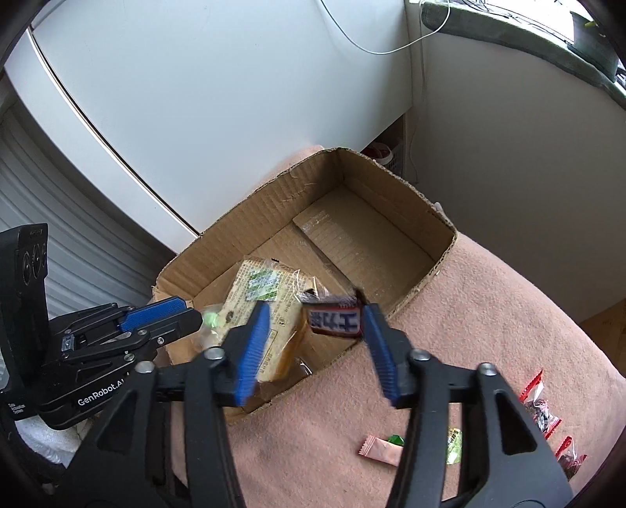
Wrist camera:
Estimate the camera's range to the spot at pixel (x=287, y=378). Somewhere near 195 millimeters.
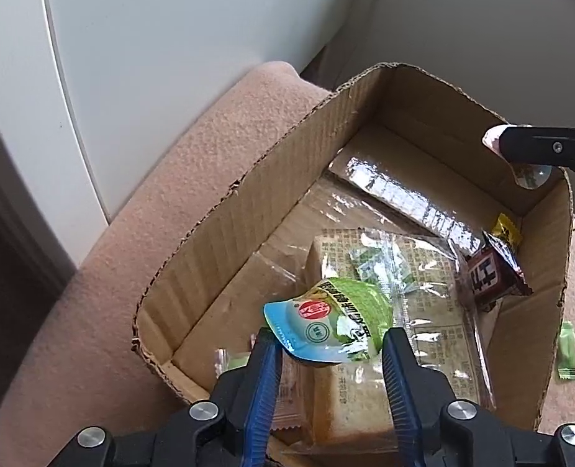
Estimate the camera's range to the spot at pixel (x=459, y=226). Somewhere near 252 millimeters.
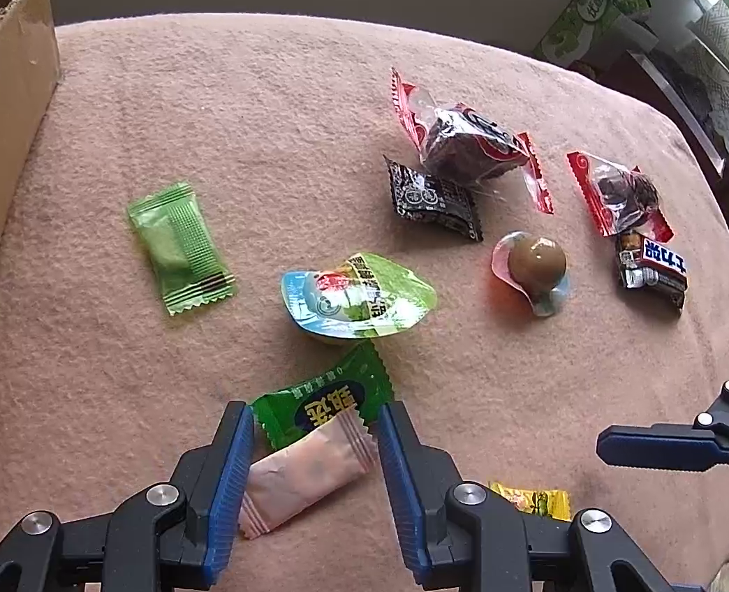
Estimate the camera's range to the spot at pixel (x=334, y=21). Somewhere near 213 millimeters.
